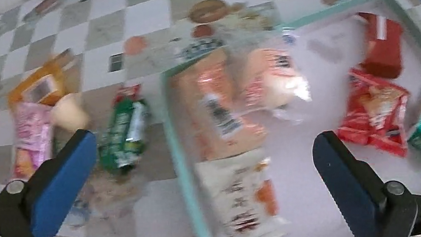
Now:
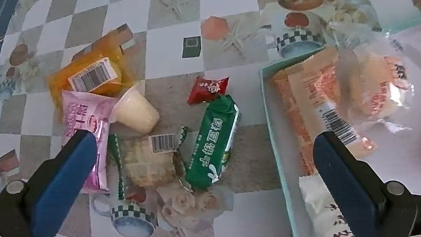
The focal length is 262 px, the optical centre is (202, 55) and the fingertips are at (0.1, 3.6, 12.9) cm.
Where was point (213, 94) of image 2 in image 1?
[126, 97]
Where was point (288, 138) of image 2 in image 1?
[189, 129]
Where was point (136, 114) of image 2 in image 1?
[68, 117]
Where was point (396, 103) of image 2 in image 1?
[278, 90]
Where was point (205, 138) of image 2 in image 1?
[113, 130]
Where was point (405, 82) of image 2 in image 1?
[287, 69]
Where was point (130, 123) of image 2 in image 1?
[65, 125]
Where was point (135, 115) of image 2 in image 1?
[67, 118]
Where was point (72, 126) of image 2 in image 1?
[23, 130]
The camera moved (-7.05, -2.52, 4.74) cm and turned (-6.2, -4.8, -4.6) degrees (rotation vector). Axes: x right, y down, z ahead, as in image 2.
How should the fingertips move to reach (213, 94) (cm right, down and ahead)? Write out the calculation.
Match in image 1: (126, 97)
Lens distortion: small
Corrected for the turn = (126, 97) rotated by (6.2, 4.8, 4.6) degrees = (148, 63)
Shift in x = 148 - 213 = -65 px
Pixels from centre = 148 - 202 = -54 px
Depth = (focal length × move right - pixels from centre × move ahead) / shift = (262 × (-7.05) - (-54) × 4.74) / (-65) = (-1847.1 - (-255.96)) / (-65) = -1591.14 / (-65) = 24.5 cm
Right of the camera = (x - centre x) × depth / focal length = (213 - 202) × 24.5 / 262 = 1.0 cm
Down from the camera = (y - centre y) × depth / focal length = (94 - 55) × 24.5 / 262 = 3.6 cm
From the fingertips = (right, down, depth) - fingertips = (1.0, 3.6, 24.5) - (0.1, 3.6, 12.9) = (0.9, 0.0, 11.6) cm
Between the fingers? no
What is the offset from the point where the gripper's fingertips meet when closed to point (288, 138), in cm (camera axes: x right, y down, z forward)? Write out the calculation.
Match in image 1: (189, 129)
Lens distortion: too large to triangulate
Depth by eye ≈ 21.1 cm
Right of the camera ≈ 7.4 cm
Down from the camera ≈ 7.2 cm
From the fingertips = (right, down, depth) - fingertips = (7.4, 7.2, 21.1) - (0.1, 3.6, 12.9) = (7.3, 3.6, 8.2) cm
Between the fingers? no
